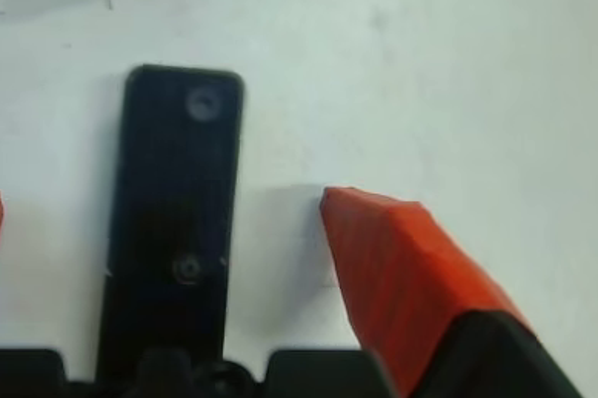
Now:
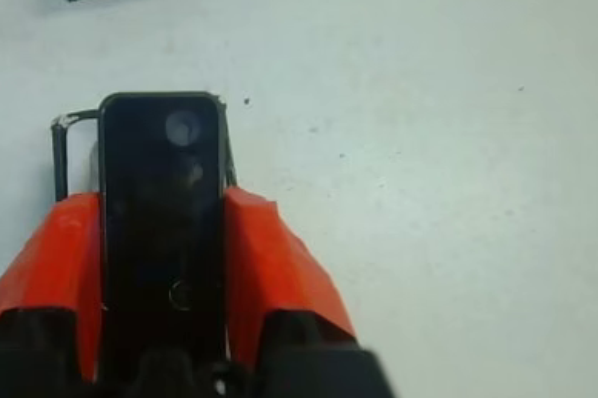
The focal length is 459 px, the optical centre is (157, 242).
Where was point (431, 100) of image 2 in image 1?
out of view
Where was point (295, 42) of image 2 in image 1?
out of view
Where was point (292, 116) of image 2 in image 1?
out of view
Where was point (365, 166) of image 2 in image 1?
out of view
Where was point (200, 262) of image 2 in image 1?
moved
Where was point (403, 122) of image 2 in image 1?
out of view
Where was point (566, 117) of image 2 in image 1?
out of view
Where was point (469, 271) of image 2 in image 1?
out of view
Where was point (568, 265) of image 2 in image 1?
out of view
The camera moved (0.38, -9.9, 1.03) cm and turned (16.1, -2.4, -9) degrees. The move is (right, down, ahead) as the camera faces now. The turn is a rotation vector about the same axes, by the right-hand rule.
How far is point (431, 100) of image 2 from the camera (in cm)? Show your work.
Same point in image 1: out of view, so can't triangulate
Depth: about 15.1 cm
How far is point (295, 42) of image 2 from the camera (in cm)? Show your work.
Same point in image 1: out of view, so can't triangulate
Depth: about 16.0 cm
